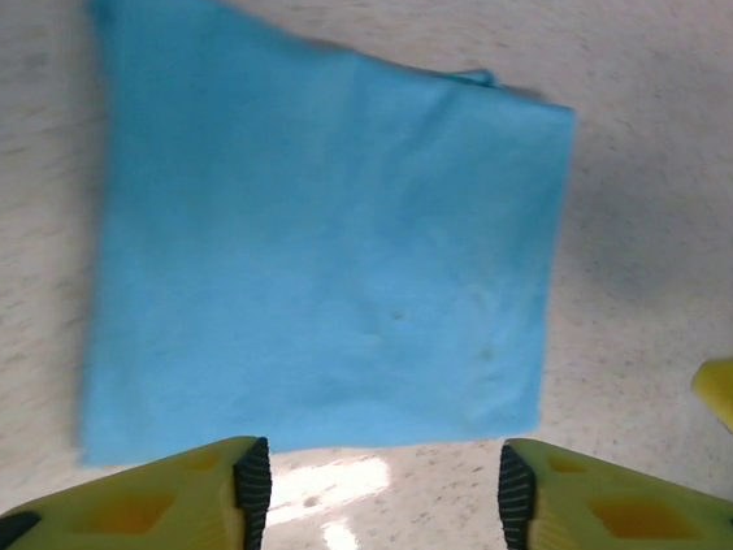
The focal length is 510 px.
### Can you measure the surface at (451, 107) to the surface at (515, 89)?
2 inches

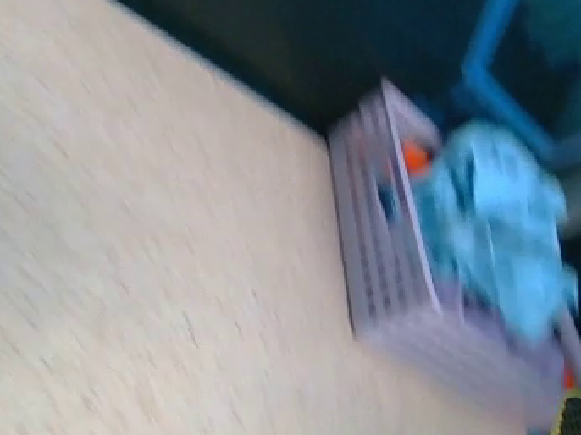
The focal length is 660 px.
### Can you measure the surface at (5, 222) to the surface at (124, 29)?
9 inches

